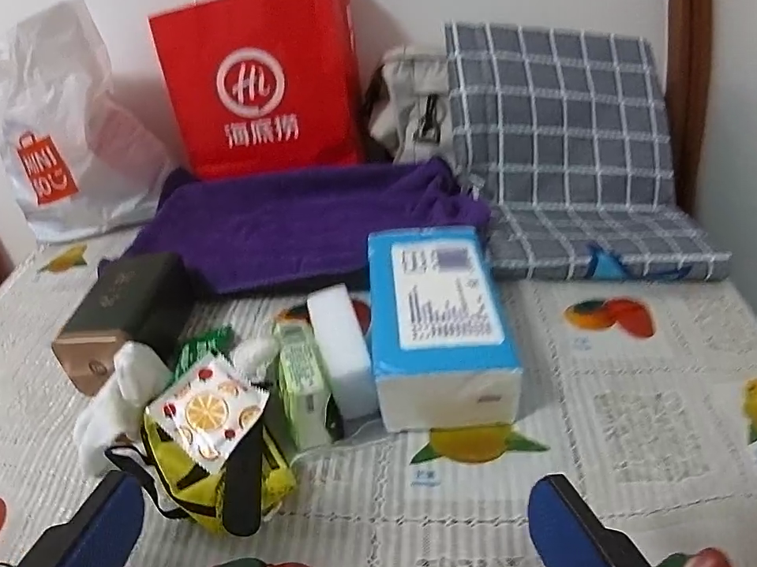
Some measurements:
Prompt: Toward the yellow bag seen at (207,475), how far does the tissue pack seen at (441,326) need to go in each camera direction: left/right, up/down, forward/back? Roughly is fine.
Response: Left 14 centimetres, then down 9 centimetres, then back 2 centimetres.

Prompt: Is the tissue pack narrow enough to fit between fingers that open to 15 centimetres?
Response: Yes.

